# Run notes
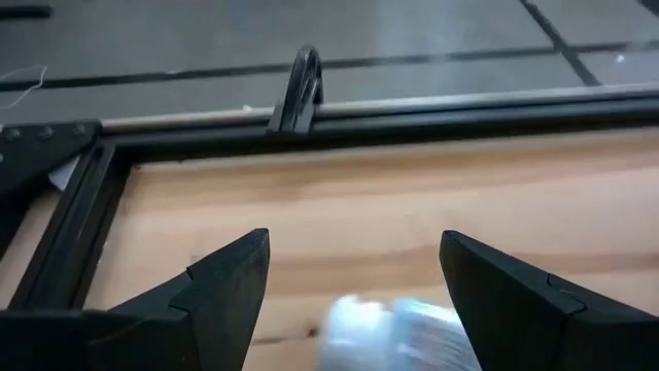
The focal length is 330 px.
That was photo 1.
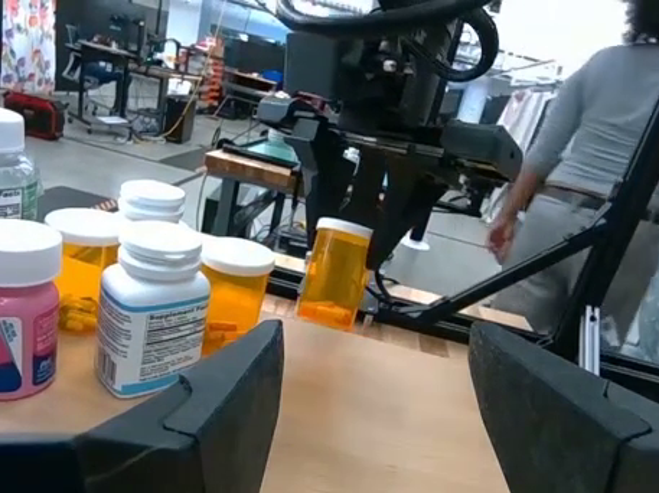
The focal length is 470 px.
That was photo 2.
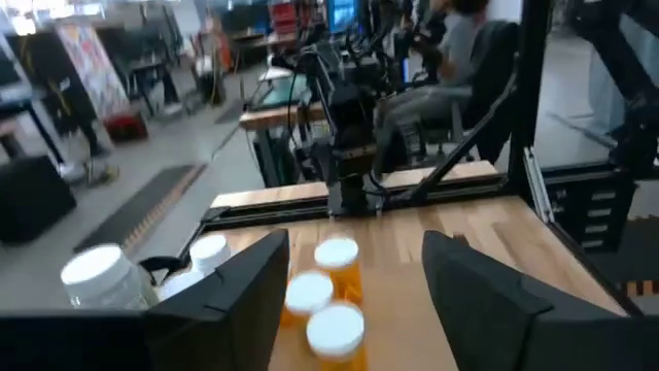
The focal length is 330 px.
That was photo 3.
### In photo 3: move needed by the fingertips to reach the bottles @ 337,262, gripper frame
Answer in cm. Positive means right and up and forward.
(-0.5, -12.1, +18.1)

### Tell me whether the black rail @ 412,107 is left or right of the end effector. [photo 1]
right

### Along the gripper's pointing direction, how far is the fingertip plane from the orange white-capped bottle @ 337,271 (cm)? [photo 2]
18.8

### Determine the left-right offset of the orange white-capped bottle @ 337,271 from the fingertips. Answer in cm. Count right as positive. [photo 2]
-1.4

